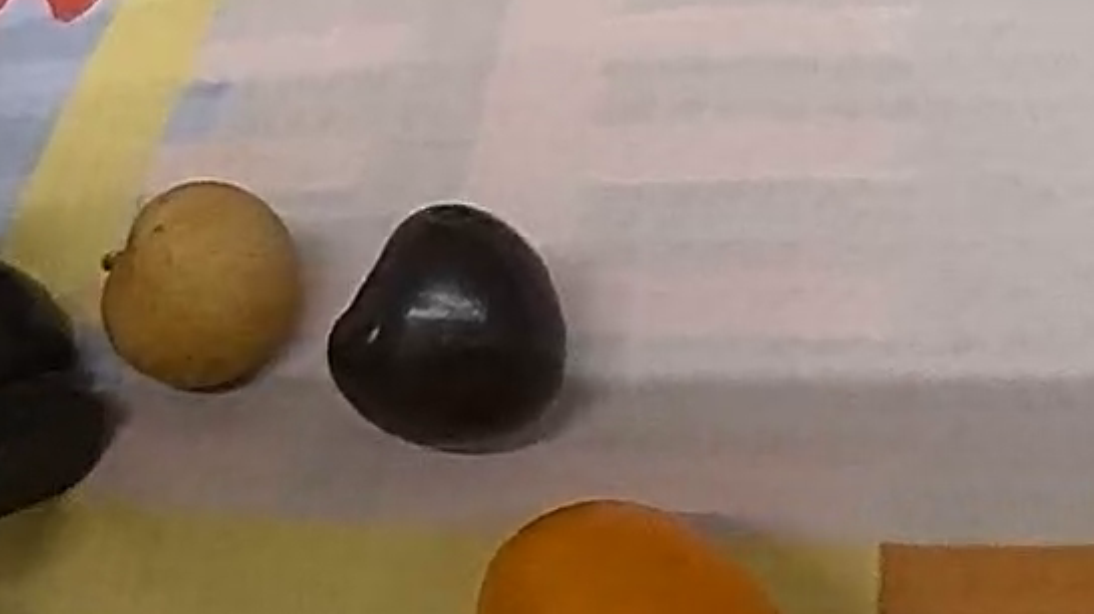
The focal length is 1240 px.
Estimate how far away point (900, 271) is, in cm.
15.6
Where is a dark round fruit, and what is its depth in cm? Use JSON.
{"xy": [450, 342], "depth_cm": 13.7}
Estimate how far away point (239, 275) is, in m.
0.148
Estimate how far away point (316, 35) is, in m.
0.195
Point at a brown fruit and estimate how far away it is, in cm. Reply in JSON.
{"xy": [205, 279], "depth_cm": 14.6}
